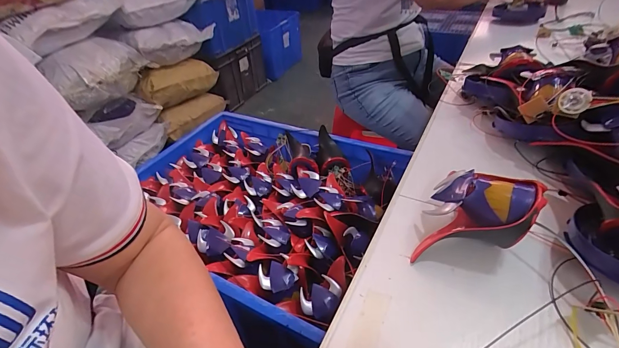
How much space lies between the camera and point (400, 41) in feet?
2.926

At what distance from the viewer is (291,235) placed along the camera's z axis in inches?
21.09

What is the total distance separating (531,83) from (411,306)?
0.304m

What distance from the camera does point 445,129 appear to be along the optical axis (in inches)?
17.38

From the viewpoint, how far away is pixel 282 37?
7.876ft

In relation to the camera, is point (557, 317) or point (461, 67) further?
point (461, 67)

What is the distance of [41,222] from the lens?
18.2 centimetres

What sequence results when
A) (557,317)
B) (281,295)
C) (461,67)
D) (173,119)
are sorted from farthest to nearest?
(173,119) → (461,67) → (281,295) → (557,317)

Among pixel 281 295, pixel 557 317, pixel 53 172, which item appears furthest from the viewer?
pixel 281 295

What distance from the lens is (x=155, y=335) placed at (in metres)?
0.241

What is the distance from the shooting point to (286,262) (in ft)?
1.582

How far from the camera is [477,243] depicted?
0.947 ft

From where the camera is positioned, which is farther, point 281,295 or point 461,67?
point 461,67

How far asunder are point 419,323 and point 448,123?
301mm

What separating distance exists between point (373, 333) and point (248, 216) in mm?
386

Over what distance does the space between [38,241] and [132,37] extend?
62.96 inches

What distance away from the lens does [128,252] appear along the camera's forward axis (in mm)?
257

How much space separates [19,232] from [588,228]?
1.370 feet

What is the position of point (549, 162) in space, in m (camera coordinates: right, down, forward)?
(0.275, -0.013, 0.369)

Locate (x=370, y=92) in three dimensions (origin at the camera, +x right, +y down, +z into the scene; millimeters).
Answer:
(172, -229, 903)

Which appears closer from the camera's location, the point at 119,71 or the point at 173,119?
the point at 119,71

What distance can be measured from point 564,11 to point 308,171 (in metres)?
0.800

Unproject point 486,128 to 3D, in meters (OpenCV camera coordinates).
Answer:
(0.240, -0.061, 0.438)
